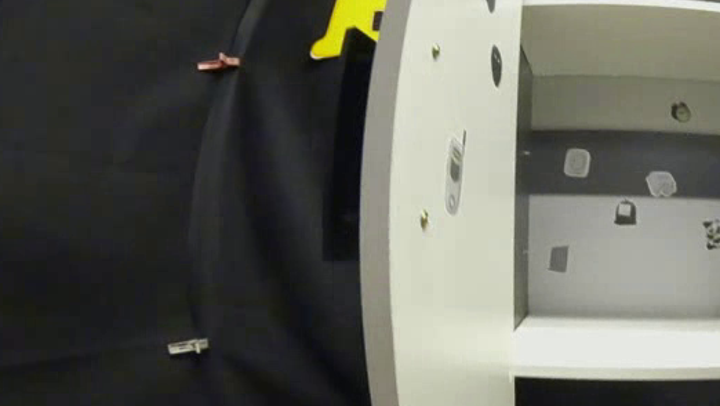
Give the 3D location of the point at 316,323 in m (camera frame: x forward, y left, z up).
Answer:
(0.933, 0.106, -0.284)

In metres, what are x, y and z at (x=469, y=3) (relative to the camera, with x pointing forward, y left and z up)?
(0.274, -0.059, 0.158)

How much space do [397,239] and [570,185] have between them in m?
0.529

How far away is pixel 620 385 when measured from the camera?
534mm

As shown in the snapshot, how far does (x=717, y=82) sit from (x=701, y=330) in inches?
18.54

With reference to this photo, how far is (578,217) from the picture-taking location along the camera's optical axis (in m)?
0.609

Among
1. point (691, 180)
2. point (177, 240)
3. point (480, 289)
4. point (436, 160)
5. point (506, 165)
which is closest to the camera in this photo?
point (436, 160)

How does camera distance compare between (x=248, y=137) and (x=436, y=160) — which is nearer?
(x=436, y=160)

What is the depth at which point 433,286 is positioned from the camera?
0.222 m

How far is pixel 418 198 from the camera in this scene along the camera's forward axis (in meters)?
0.211

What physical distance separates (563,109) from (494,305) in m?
0.460

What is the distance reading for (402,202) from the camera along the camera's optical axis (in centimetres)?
19.5

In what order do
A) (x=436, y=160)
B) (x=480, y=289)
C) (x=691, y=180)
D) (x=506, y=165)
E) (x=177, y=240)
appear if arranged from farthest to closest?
1. (x=177, y=240)
2. (x=691, y=180)
3. (x=506, y=165)
4. (x=480, y=289)
5. (x=436, y=160)

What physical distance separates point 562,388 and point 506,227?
410mm

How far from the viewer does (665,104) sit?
0.565 metres

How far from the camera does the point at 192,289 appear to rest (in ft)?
3.149

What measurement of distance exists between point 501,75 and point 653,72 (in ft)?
1.314

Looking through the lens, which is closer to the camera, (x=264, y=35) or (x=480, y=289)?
(x=480, y=289)

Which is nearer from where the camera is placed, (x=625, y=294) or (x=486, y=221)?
(x=486, y=221)

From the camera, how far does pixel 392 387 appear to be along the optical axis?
0.576 ft

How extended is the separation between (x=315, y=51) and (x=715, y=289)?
1.021 m

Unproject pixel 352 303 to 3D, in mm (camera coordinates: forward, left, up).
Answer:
(912, 22, -232)

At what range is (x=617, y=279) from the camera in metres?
0.569
